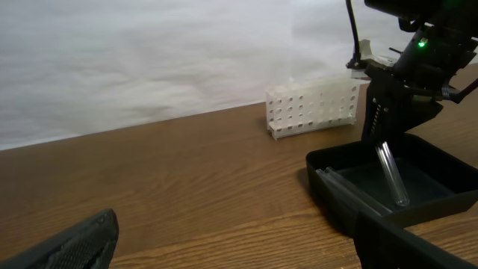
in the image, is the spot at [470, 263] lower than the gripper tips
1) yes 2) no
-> 1) yes
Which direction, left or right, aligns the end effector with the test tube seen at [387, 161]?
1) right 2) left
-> 1) right
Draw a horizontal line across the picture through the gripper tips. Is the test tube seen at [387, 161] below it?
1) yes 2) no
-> 2) no
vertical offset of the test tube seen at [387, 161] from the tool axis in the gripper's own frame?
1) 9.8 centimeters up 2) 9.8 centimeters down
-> 2) 9.8 centimeters down
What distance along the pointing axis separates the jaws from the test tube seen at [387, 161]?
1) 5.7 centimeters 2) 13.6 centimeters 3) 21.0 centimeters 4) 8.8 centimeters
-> 3) 21.0 centimeters
